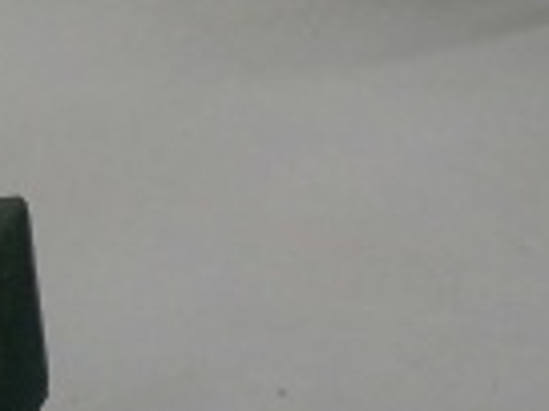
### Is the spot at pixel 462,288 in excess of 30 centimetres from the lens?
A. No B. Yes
A

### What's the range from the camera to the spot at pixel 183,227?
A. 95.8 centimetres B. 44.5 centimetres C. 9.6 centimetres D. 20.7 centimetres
D

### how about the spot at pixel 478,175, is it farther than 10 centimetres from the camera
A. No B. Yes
B

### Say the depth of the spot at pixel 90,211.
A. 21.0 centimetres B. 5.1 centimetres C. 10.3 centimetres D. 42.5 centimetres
A

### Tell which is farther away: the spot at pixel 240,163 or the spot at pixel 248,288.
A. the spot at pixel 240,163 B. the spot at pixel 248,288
A

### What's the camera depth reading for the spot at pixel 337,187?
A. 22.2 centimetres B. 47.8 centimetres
A

